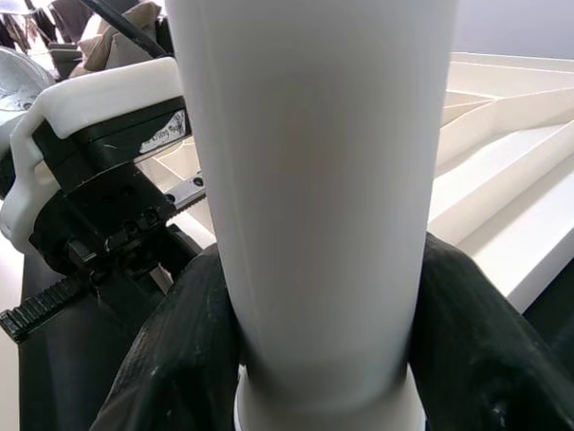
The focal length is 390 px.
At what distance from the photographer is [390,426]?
0.238 feet

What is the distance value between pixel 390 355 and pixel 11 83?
0.195 m

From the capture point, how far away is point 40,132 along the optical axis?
0.110 metres

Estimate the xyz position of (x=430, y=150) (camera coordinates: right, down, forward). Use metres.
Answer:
(0.021, -0.009, 0.055)

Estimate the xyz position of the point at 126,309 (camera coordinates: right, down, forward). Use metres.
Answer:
(-0.058, 0.034, 0.139)

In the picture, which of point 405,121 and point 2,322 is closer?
point 405,121

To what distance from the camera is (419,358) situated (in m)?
0.067

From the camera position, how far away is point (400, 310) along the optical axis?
6.3 centimetres

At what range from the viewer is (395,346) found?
0.066m

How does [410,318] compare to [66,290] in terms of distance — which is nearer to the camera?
[410,318]

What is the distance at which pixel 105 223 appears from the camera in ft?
0.435

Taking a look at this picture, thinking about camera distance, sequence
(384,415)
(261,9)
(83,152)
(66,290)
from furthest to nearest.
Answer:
(66,290)
(83,152)
(384,415)
(261,9)

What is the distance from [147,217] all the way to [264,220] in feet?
0.333

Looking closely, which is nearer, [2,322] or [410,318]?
[410,318]

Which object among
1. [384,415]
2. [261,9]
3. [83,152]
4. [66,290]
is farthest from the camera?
[66,290]

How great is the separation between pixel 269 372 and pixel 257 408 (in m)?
0.011

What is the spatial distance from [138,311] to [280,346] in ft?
0.302

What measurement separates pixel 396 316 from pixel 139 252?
119 millimetres

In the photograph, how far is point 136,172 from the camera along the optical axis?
0.487 feet

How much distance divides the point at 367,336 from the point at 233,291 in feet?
0.076

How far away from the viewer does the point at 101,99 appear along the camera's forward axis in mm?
107

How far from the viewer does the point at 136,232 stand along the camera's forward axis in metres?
0.141

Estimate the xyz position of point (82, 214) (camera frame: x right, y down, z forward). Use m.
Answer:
(-0.070, -0.001, 0.130)
